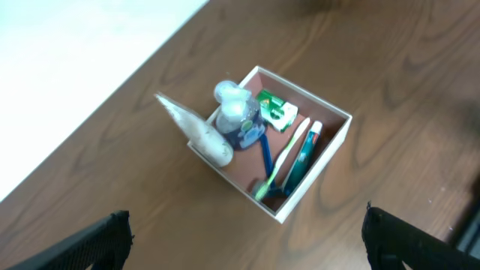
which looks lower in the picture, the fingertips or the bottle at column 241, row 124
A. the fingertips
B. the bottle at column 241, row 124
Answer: A.
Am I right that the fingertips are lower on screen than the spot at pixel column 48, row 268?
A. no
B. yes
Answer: A.
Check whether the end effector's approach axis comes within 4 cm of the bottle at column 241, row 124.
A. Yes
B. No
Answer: B.
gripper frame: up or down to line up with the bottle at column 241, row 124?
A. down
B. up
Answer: A.
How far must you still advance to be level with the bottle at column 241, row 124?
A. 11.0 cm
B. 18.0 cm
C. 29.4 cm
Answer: C.
